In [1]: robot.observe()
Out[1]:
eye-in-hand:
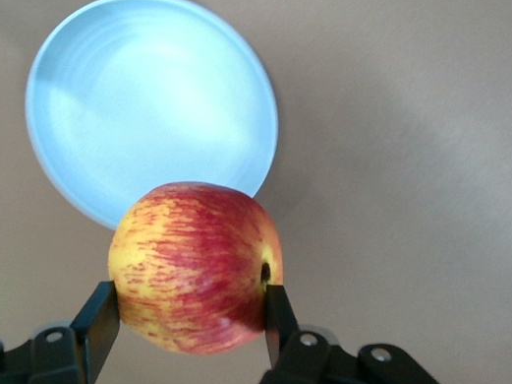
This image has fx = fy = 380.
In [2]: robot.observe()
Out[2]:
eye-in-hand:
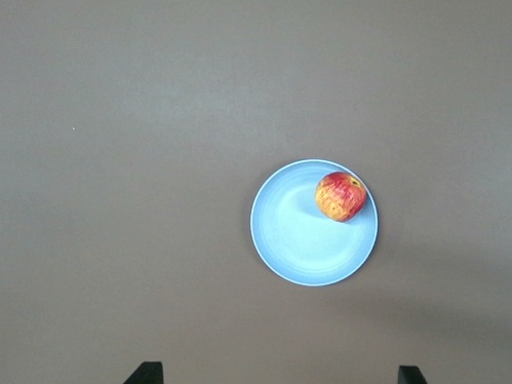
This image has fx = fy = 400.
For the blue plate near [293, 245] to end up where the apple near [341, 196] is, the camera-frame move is 6.9 cm right, 7.1 cm up and 8.8 cm back.
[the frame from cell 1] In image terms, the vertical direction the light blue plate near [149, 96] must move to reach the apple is down.
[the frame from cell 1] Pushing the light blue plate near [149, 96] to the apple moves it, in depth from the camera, closer
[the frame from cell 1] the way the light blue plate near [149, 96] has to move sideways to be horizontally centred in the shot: right.
